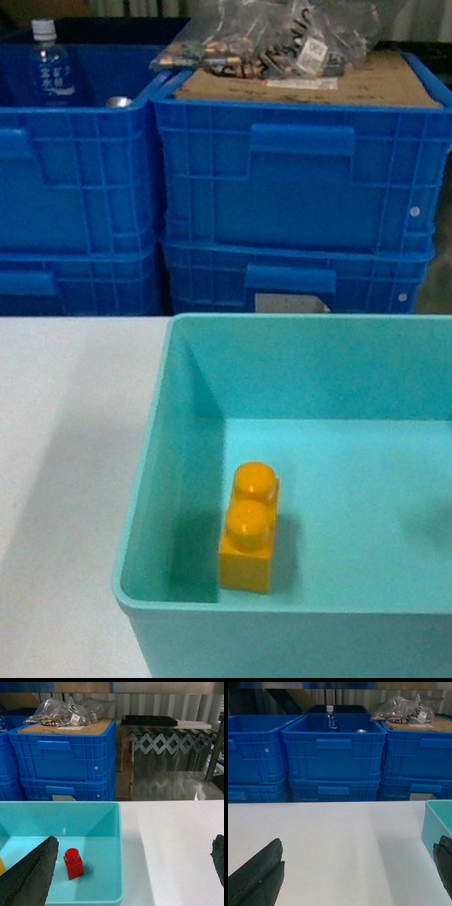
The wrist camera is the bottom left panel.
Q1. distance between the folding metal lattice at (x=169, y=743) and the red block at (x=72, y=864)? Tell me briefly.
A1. They're about 139.6 cm apart.

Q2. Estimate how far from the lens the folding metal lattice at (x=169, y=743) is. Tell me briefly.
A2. 151.8 cm, roughly.

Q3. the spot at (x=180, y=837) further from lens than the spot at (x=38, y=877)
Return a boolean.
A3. True

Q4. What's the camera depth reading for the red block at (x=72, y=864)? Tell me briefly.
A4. Roughly 35.3 cm.

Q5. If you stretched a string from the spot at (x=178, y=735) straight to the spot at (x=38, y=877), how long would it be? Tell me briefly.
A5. About 160.7 cm.

